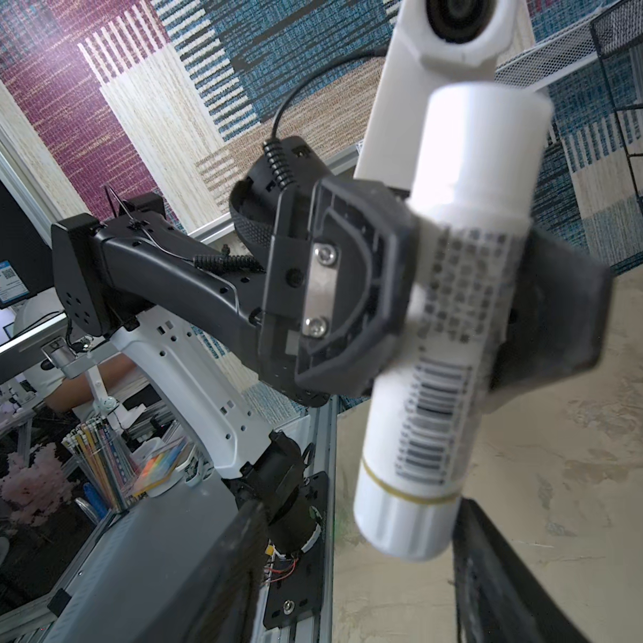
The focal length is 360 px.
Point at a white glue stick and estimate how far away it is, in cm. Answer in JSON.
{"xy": [485, 126], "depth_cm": 6.2}
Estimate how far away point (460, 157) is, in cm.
6.4
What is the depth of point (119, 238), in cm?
29.9
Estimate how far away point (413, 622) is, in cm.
33.9
